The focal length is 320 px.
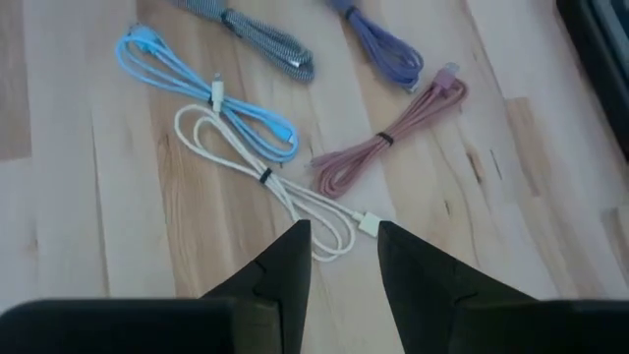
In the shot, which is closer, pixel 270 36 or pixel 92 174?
pixel 92 174

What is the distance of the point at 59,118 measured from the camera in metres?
0.25

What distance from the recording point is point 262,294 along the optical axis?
0.06 metres

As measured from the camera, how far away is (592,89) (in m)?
0.31

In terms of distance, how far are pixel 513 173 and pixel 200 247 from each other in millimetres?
267

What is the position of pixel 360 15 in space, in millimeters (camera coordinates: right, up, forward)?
(38, 145, 285)

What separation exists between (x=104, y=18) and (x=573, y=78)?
1.417 feet

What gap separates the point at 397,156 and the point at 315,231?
93mm

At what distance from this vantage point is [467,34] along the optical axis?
0.31 meters

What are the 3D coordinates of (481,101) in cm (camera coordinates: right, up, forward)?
(15.0, 7.1, 29.4)

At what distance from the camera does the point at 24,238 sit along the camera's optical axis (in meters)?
0.23

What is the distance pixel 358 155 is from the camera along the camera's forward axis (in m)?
0.26

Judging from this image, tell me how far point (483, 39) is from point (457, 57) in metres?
0.04

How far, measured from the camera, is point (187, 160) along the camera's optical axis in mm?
253

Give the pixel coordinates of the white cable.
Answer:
(285, 192)

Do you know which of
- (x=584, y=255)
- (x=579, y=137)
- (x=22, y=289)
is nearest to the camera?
(x=22, y=289)

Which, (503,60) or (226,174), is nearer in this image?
(226,174)

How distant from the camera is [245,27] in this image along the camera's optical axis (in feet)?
0.89
